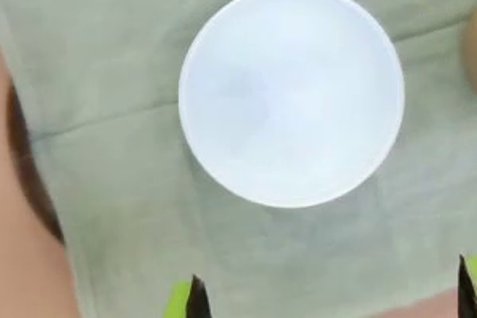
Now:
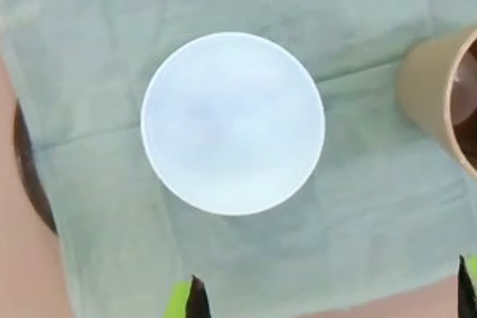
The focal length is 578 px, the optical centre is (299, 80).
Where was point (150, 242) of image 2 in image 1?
[181, 247]
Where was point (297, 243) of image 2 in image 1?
[354, 237]
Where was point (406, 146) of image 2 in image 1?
[470, 119]
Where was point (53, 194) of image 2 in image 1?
[58, 195]
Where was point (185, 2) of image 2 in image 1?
out of view
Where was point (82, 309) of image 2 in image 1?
out of view
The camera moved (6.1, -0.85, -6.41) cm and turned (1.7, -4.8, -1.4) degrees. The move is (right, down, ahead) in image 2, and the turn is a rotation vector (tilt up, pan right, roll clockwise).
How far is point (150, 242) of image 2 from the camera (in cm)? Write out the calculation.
In image 1: (181, 247)
Lens distortion: too large to triangulate
Estimated depth ≈ 39.0 cm
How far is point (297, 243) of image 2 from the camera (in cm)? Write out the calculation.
In image 1: (354, 237)
Lens distortion: small
Without the rotation = (354, 237) rotated by (-1.7, 4.8, 1.4) degrees = (400, 259)
Shift in x = 400 - 297 = 103 px
Pixels from centre = 400 - 299 = 101 px
Depth = (focal length × move right - pixels from centre × move ahead) / shift = (578 × 6.1 - 101 × (-6.41)) / 103 = (3525.8 - (-647.41)) / 103 = 4173.21 / 103 = 40.5 cm
